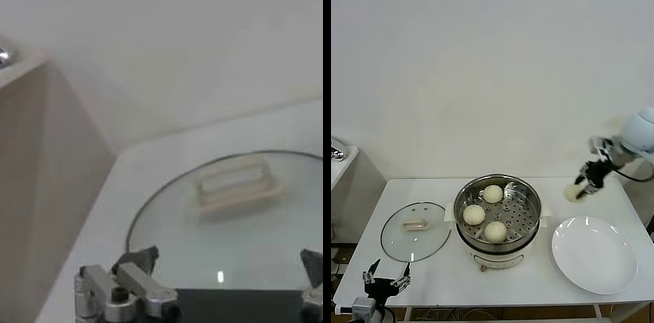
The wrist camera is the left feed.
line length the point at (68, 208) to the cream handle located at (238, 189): 54.0 centimetres
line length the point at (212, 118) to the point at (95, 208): 28.4 centimetres
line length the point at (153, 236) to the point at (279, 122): 30.7 centimetres
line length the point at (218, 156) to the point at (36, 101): 38.6 centimetres
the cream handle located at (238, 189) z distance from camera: 41.5 centimetres
